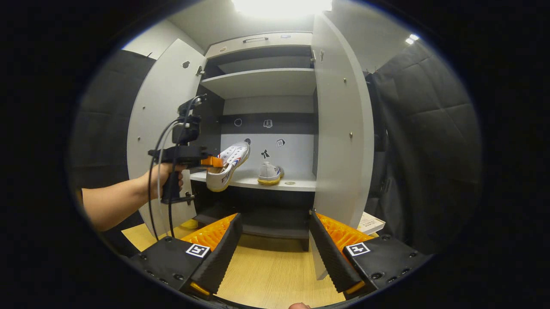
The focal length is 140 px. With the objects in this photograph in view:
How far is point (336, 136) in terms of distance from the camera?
0.757 ft

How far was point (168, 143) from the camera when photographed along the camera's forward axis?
0.35 m

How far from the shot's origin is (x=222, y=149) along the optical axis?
712 millimetres

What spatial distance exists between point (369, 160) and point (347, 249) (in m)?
0.11

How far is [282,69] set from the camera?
408 millimetres

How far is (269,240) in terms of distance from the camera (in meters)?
0.48

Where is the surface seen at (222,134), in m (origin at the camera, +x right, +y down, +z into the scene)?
(-0.293, -0.148, 0.703)

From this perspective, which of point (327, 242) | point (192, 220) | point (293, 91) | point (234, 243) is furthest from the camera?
point (293, 91)

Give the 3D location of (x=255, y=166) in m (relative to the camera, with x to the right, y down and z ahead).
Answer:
(-0.105, 0.051, 0.698)

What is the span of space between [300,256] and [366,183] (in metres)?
0.44

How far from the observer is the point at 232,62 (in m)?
0.50

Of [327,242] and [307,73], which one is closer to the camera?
[327,242]

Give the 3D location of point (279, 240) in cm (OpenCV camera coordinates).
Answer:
(1.1, 39.0, 47.6)

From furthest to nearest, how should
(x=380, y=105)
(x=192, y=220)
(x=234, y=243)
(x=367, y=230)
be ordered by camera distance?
1. (x=380, y=105)
2. (x=192, y=220)
3. (x=367, y=230)
4. (x=234, y=243)

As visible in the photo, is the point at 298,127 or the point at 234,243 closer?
the point at 234,243

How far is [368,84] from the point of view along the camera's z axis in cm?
84.9

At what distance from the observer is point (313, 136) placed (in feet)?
2.13

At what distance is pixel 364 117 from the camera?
0.13 m

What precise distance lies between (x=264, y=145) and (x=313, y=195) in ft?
1.24

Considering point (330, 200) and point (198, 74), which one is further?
point (198, 74)

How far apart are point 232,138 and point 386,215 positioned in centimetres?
121.8

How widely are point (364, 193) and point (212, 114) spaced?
2.245ft

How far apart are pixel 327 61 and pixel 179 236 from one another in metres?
0.88
